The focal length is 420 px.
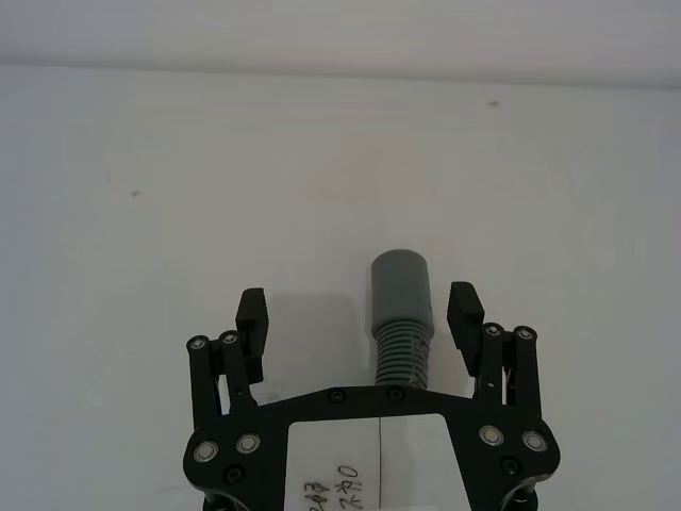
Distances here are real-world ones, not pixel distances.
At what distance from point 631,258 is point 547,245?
48 millimetres

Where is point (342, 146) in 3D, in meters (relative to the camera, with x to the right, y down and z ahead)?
(0.003, -0.078, 0.299)

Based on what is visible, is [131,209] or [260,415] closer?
[260,415]

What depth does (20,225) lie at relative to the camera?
277 mm

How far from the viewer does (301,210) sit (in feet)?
0.88

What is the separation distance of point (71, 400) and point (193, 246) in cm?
10.3

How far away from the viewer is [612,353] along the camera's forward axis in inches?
8.55

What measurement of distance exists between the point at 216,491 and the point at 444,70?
14.72 inches

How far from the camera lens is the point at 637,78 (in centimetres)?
35.4

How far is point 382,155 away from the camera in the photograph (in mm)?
293

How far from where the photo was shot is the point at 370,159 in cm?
29.2

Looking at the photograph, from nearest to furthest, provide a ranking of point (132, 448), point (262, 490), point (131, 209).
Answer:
point (262, 490), point (132, 448), point (131, 209)

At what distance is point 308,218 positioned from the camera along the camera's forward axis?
0.27 m

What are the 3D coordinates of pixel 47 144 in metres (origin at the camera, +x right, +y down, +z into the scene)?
(-0.222, -0.085, 0.317)

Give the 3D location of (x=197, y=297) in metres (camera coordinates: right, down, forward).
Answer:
(-0.081, 0.024, 0.240)

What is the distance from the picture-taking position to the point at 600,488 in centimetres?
18.4

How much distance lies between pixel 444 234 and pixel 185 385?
17.0 centimetres

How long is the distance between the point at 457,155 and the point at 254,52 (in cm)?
21.6

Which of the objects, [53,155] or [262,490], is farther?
[53,155]

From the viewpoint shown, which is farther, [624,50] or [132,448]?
[624,50]

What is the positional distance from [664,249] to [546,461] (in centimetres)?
21.2

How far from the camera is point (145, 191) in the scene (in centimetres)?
28.3

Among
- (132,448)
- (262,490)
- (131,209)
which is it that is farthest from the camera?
(131,209)
